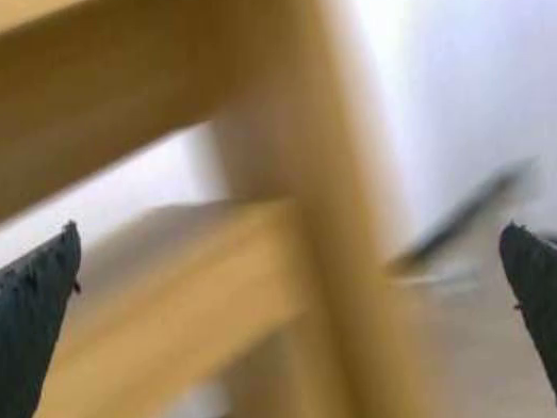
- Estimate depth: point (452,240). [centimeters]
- Roughly 166.3cm
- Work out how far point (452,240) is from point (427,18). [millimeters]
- Roughly 556mm
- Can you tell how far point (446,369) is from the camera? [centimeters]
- Roughly 116.3cm
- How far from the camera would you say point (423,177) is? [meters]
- Roughly 1.758m
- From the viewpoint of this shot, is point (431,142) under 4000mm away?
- Yes
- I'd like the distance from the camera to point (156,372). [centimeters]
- Roughly 52.1cm
